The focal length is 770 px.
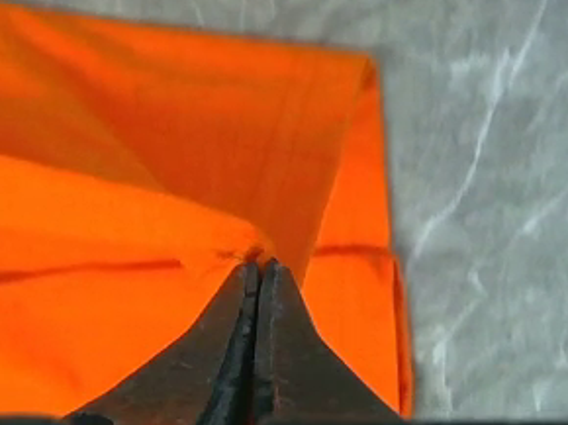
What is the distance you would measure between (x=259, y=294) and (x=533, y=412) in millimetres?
230

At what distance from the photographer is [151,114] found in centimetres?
25.5

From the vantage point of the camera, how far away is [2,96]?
24.7 cm

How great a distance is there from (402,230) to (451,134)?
40 millimetres

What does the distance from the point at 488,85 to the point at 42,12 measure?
0.498 ft

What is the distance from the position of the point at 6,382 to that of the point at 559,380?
0.22 meters

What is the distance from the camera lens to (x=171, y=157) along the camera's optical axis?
0.25 meters

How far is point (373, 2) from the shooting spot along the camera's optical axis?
0.830 feet

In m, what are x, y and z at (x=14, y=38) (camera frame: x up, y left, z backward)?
(0.056, 0.087, -0.247)

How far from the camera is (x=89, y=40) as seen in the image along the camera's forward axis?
0.25 meters

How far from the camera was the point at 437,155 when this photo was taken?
274 millimetres

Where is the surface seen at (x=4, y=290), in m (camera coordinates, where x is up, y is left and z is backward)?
(-0.028, 0.101, -0.281)

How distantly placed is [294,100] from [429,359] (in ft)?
0.40

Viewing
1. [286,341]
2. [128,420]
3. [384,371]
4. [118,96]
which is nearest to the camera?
[128,420]

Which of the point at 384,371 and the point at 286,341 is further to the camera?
the point at 384,371

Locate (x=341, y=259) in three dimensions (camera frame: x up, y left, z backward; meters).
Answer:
(-0.017, -0.021, -0.282)

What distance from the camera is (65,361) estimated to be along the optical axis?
0.959 feet

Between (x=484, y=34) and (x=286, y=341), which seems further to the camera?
(x=484, y=34)

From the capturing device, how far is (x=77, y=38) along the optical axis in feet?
0.82

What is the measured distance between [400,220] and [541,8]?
0.09 meters

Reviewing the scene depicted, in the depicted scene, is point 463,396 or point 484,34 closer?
point 484,34

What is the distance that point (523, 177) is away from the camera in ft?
0.91

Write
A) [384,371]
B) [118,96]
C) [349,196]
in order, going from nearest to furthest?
[118,96], [349,196], [384,371]
